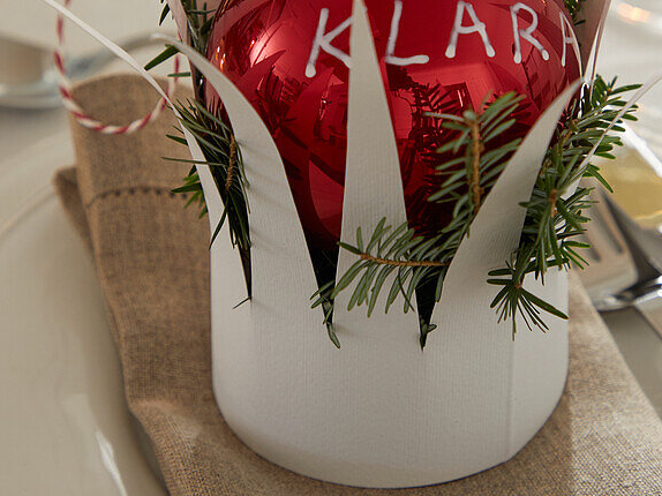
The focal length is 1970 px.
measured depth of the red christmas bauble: 0.386 m.
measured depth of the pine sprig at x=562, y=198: 0.400 m.
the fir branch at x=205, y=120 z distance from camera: 0.408 m.
